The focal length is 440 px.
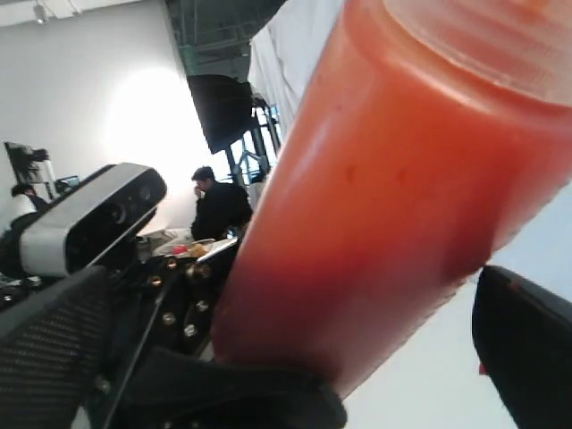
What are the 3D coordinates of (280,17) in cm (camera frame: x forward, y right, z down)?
(115.5, -1.3, -46.6)

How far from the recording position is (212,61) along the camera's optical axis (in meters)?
3.438

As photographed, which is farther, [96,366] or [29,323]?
[96,366]

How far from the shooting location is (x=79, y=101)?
2958 mm

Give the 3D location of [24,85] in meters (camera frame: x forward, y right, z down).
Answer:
(2.874, -1.683, -0.717)

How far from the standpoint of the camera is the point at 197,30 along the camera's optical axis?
11.194ft

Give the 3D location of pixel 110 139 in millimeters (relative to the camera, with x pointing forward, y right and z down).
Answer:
(2997, -1182, -382)

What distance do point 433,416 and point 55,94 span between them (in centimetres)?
303.4

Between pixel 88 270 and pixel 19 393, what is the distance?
0.035 metres

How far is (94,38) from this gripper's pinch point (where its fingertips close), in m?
3.352

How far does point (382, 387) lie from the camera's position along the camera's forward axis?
2.273 ft

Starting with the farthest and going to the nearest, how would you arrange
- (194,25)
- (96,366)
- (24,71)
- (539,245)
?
(194,25) > (24,71) > (539,245) > (96,366)

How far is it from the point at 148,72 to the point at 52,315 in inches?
129.00

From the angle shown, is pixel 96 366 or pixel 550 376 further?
pixel 96 366

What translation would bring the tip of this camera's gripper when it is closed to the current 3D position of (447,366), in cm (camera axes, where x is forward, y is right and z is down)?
(58.9, 25.7, 23.8)

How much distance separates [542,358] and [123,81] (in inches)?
129.34

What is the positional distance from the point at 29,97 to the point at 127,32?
0.774 m

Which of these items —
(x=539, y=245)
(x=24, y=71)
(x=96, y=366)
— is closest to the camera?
(x=96, y=366)

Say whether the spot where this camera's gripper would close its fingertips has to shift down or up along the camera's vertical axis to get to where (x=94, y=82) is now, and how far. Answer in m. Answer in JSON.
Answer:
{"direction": "up", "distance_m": 0.800}

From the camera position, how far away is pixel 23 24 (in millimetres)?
2891

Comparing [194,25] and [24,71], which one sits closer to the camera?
[24,71]

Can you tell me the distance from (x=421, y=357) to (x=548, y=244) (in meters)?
0.289

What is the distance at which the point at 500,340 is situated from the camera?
0.350 ft

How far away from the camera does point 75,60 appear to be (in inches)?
116.71

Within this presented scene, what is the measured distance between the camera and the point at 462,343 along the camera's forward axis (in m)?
0.772

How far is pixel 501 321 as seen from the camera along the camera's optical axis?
0.348 feet

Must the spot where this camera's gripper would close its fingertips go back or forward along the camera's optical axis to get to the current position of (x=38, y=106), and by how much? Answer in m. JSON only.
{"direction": "forward", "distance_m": 2.768}
